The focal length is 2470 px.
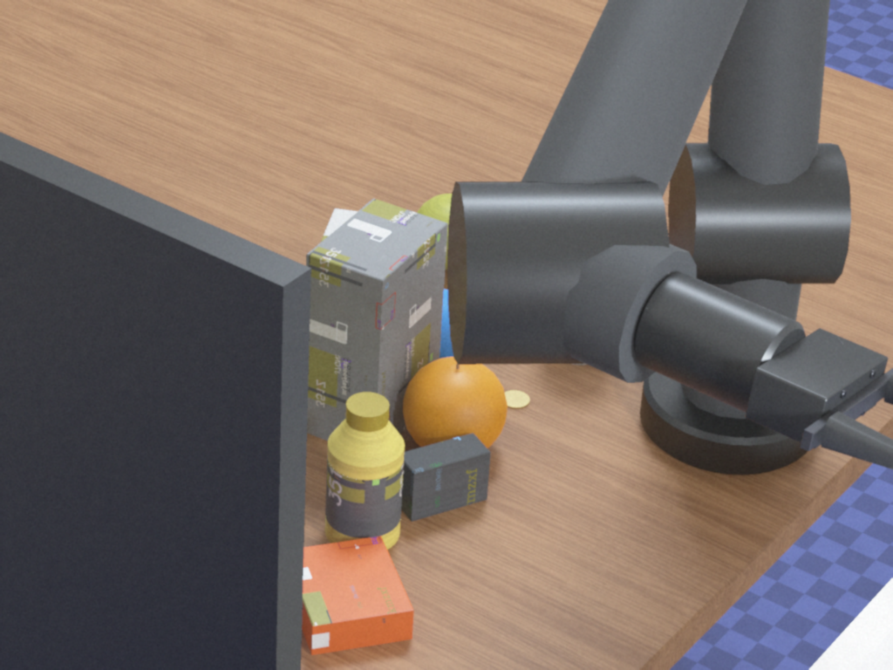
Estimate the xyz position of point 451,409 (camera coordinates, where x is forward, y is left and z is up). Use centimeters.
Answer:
(181.8, -0.4, -5.5)

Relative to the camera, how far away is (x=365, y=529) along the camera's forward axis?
68.93 inches

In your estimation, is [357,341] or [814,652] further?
[814,652]

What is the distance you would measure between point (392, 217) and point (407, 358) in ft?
0.347

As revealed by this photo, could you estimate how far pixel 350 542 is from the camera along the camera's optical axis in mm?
1732

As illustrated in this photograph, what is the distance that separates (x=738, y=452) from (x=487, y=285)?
1.794 feet

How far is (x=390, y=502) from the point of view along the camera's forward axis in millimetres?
1747

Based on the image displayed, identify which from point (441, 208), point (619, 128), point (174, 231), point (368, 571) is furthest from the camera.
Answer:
point (441, 208)

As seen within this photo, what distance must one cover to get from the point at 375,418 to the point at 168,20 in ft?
2.771

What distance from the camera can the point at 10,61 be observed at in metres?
2.351

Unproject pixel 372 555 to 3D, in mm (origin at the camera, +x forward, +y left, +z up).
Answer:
(1721, 51, -153)

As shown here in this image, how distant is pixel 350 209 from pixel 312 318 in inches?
13.81

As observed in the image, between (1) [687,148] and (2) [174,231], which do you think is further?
(1) [687,148]

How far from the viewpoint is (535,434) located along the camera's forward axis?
6.221 ft

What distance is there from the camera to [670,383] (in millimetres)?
1901

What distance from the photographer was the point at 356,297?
1.790 m

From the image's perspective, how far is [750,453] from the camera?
1.850 m
